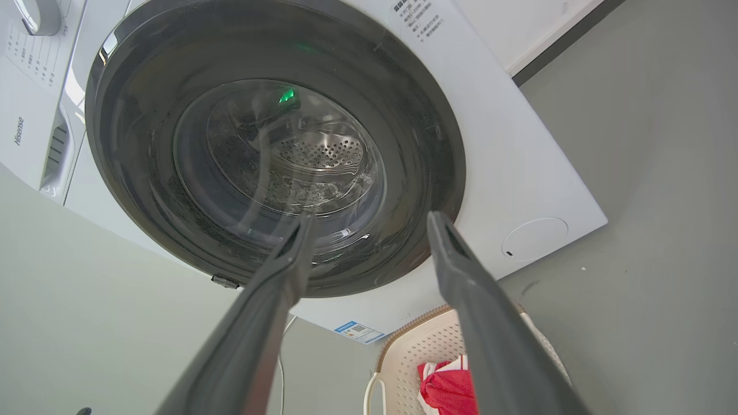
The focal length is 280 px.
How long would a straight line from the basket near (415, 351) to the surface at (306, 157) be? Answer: 43.7 centimeters
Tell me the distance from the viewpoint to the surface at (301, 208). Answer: The depth is 52.6 centimeters.
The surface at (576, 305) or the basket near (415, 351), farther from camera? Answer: I'd go with the basket near (415, 351).
